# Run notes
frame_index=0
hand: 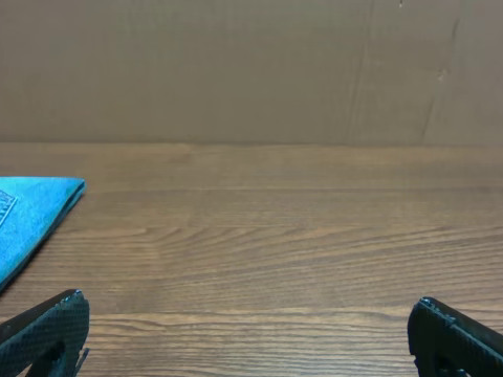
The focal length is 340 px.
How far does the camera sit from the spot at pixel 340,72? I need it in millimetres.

565

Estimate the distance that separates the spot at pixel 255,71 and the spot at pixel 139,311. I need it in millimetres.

413

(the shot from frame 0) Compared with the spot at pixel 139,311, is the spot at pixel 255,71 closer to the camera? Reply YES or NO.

NO

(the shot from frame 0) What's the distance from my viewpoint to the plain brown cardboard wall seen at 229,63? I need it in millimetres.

550

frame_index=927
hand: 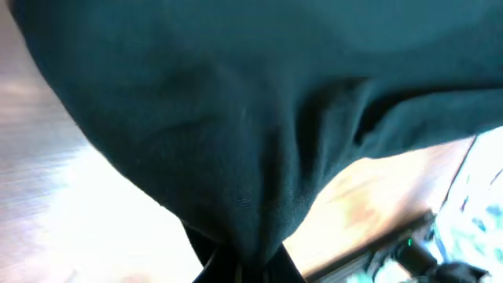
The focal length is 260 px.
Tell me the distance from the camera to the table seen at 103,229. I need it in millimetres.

208

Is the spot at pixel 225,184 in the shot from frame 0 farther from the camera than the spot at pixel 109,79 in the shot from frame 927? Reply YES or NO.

YES

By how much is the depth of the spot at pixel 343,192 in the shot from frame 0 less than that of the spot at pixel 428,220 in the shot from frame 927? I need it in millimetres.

125

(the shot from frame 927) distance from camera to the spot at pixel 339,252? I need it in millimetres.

466

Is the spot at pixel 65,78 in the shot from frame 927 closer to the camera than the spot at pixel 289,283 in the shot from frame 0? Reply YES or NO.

YES

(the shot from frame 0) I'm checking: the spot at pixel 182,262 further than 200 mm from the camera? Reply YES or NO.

YES

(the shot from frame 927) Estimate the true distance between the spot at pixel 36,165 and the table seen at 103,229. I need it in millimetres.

74

